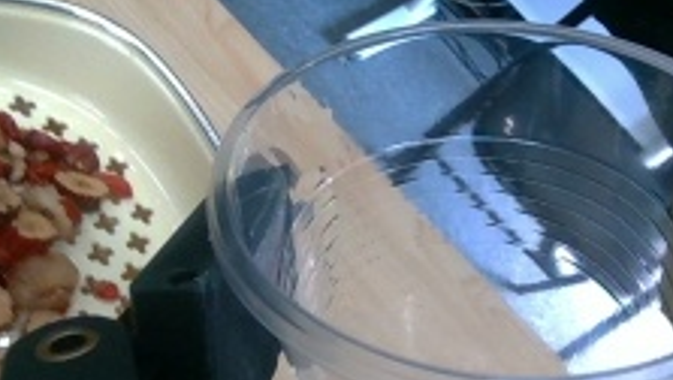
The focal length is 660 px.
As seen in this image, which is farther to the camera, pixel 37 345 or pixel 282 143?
pixel 282 143

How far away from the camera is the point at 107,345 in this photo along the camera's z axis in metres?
0.070

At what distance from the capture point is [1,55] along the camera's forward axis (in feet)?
0.692

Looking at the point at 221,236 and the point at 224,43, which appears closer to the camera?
the point at 221,236

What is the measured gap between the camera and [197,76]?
1.368ft

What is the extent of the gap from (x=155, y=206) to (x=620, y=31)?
71.3cm

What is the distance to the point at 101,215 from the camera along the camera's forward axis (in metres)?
0.213

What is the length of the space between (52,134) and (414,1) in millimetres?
1673

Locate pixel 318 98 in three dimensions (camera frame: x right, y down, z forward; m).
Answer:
(-0.003, -0.015, 0.110)

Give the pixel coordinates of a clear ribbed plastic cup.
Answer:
[514, 263]

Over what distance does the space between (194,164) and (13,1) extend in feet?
0.232

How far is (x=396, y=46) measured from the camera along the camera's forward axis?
0.376 feet

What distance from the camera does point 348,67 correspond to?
0.368ft

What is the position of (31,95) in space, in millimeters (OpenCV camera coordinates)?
(-95, -30, 219)

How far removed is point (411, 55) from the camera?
11.7 cm

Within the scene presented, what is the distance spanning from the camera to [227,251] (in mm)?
75

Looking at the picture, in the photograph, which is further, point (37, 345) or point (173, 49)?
point (173, 49)

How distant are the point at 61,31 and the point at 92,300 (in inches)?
3.32
